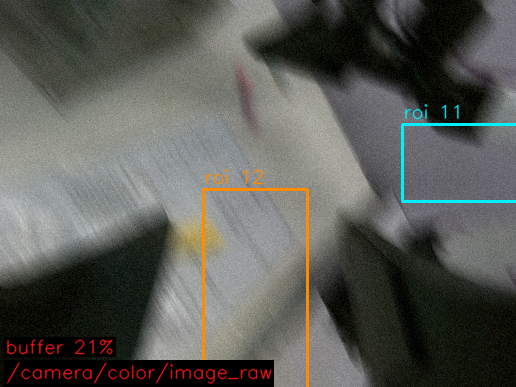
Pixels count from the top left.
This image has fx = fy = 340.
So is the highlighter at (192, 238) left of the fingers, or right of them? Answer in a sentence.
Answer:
For alignment with the highlighter at (192, 238), the direction of travel is left.
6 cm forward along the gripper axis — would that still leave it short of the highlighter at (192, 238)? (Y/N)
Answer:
Y
